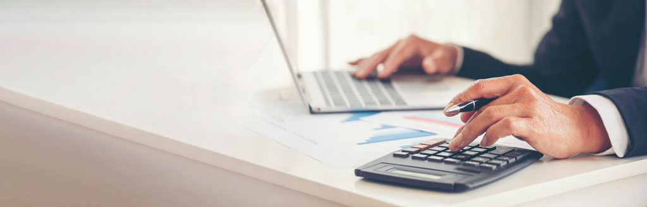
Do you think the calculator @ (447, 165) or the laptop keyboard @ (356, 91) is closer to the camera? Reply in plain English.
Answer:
Looking at the calculator @ (447, 165) and the laptop keyboard @ (356, 91), what sits nearer the lens is the calculator.
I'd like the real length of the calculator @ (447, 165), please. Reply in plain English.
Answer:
The length of the calculator @ (447, 165) is about 6.6 inches.
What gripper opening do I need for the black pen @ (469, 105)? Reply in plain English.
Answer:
The width of the black pen @ (469, 105) is 0.4 inches.
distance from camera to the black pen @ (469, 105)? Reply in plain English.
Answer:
The black pen @ (469, 105) is at a depth of 27.2 inches.
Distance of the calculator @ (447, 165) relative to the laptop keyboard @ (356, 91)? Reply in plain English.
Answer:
Going straight from the laptop keyboard @ (356, 91) to the calculator @ (447, 165) covers 19.8 inches.
